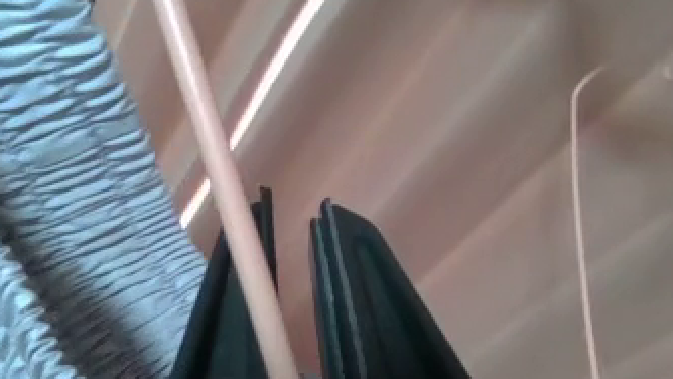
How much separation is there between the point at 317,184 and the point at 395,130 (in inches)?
5.07

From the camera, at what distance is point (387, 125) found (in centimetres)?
69.5

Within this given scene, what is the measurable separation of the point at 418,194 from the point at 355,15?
192mm

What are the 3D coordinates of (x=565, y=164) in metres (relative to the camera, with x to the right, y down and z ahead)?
(0.201, -0.020, 0.620)

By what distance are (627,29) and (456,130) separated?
0.17 meters

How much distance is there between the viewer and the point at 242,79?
76.6 centimetres

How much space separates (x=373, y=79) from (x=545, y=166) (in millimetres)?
184

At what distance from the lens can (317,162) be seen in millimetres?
757

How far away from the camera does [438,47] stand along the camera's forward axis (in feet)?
2.10

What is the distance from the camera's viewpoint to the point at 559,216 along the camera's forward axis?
2.098ft

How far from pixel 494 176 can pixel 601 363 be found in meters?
0.21

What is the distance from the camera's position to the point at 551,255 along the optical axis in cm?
65.5

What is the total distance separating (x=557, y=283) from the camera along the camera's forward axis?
0.66 metres

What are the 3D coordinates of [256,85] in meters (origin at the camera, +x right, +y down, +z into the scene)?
(-0.093, -0.118, 0.760)

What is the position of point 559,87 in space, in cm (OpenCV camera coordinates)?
(18.7, -8.5, 59.9)

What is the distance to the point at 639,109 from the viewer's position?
57.6 centimetres

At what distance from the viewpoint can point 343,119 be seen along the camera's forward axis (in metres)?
0.72

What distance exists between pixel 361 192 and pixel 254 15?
0.736 feet
